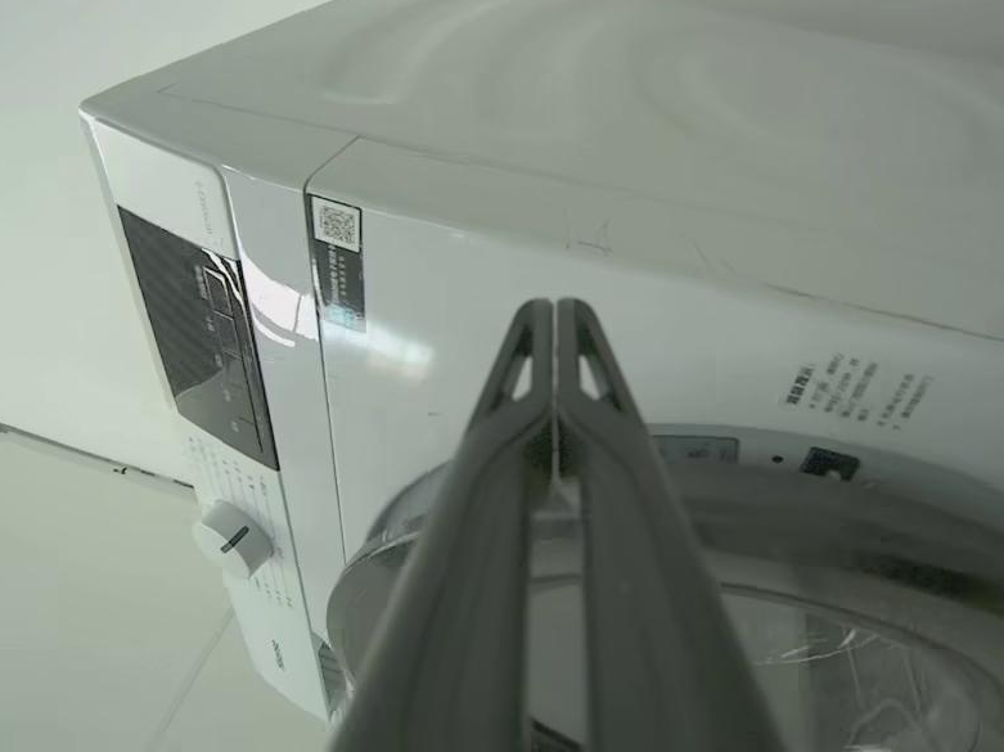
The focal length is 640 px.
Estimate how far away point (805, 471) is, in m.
0.271
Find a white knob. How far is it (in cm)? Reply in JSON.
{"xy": [228, 535], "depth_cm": 42.5}
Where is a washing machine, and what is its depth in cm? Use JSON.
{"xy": [977, 291], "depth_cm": 25.2}
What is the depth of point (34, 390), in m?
1.562
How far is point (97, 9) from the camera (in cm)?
93.3
